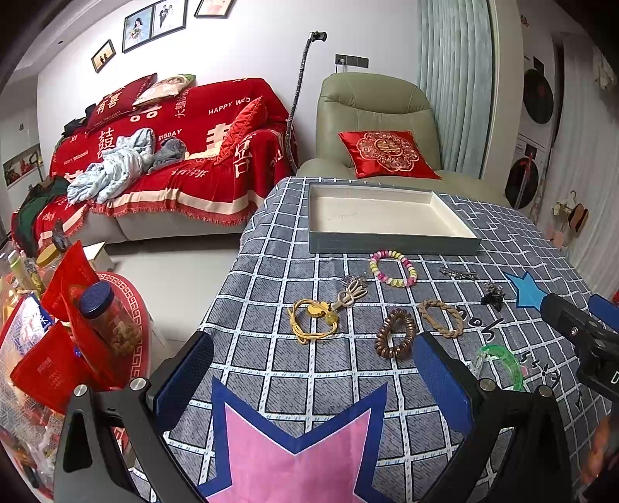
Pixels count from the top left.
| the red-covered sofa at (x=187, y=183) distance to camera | 95.2 centimeters |
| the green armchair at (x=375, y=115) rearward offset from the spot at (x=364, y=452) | 101.9 centimeters |
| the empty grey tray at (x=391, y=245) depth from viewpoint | 32.8 centimeters |
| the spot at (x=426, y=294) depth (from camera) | 27.3 centimeters |
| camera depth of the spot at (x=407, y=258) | 33.1 centimeters |
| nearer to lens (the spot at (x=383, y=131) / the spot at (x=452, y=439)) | The spot at (x=452, y=439) |
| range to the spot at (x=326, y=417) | 16.4 centimeters |
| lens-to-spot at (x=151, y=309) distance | 93.3 centimeters |
